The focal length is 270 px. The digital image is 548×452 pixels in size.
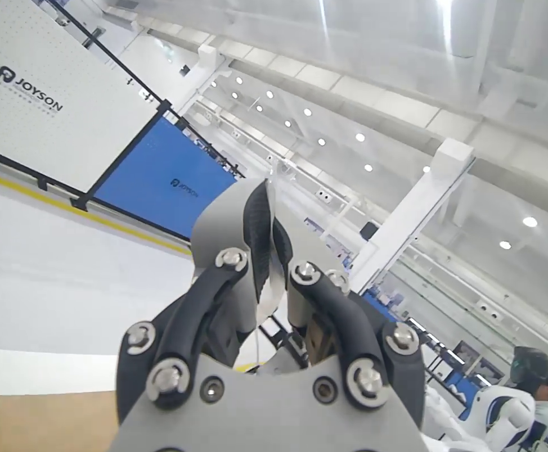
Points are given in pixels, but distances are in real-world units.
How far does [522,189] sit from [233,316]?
5596 millimetres

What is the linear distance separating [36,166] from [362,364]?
98.93 inches

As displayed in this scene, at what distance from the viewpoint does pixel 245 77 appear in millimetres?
7062

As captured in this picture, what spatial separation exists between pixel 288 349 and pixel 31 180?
2.452 metres

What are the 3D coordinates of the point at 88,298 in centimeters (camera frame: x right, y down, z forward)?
(-105.3, 41.5, 150.8)

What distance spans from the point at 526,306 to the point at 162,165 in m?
7.866

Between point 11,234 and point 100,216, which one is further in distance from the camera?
point 100,216

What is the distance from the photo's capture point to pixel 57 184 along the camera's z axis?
1.976 metres

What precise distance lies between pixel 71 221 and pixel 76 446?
2.115 meters

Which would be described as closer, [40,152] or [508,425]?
[508,425]

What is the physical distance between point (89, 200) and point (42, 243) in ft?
2.376

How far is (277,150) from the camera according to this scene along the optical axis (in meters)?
7.360

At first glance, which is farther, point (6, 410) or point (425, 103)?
point (425, 103)

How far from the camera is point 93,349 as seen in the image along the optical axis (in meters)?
1.290

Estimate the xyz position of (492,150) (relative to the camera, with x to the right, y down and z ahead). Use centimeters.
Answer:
(332.1, -113.2, 390.7)

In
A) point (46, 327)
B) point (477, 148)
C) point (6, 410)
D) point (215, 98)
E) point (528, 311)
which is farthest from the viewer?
point (215, 98)

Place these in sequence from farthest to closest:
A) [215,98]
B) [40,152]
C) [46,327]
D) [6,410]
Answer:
[215,98]
[40,152]
[46,327]
[6,410]

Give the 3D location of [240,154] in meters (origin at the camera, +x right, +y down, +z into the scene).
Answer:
(-0.916, -1.974, 7.288)

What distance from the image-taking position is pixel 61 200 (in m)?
2.011

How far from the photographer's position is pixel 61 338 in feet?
3.972

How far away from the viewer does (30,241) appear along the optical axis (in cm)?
148.8

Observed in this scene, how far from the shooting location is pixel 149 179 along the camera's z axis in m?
2.421

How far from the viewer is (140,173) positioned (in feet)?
7.665
